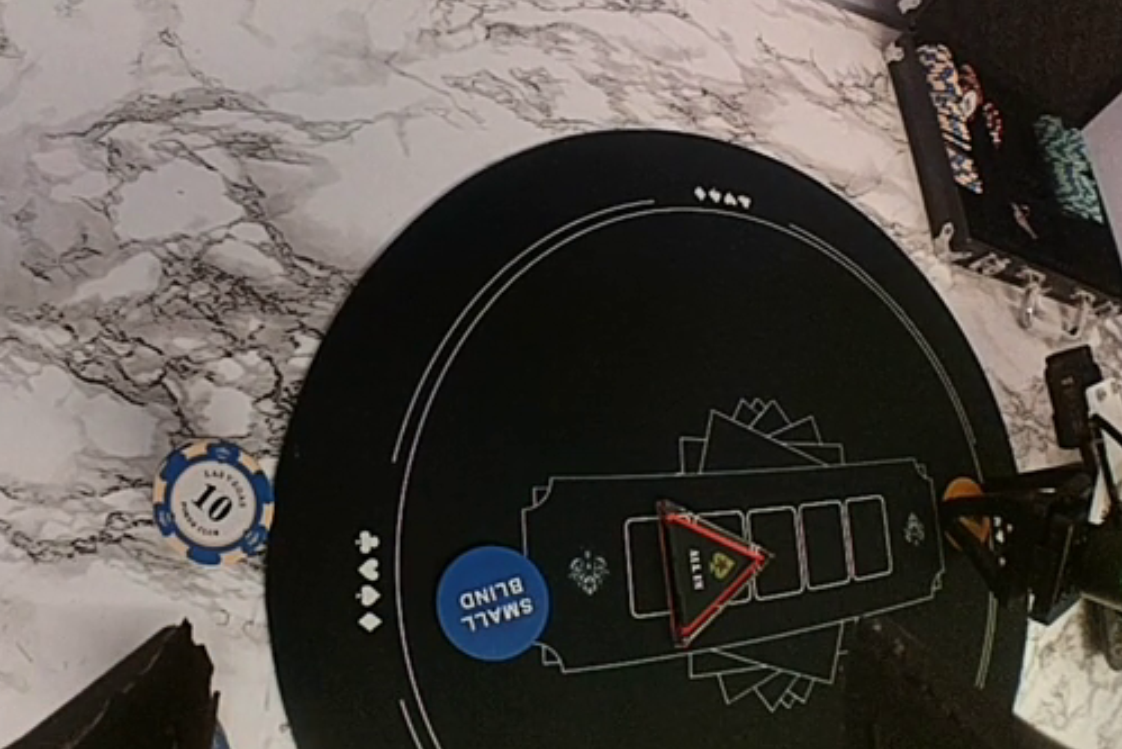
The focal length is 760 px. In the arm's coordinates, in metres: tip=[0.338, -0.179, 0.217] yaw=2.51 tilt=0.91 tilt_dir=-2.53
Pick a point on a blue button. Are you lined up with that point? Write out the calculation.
Blue button: at (491, 603)
Where the gripper would land if lowered vertically: (324, 623)
Error right in the picture ≈ 0.068 m
Error up in the picture ≈ 0.010 m
Picture right, in the arm's axes = (cos(yaw), sin(yaw)) = (cos(2.51), sin(2.51)) = (-0.807, 0.590)
Picture up, in the arm's axes = (-sin(yaw), cos(yaw)) = (-0.590, -0.807)
Move = error right * picture right + error up * picture up = 0.068 * (-0.807, 0.590) + 0.010 * (-0.590, -0.807) = (-0.061, 0.032) m
Target = tip + move = (0.338, -0.179) + (-0.061, 0.032) = (0.277, -0.147) m
Distance to move = sqrt((-0.061)^2 + 0.032^2) = 0.069 m
Lined up (within 0.02 m)? 0.069 >= 0.02, so no
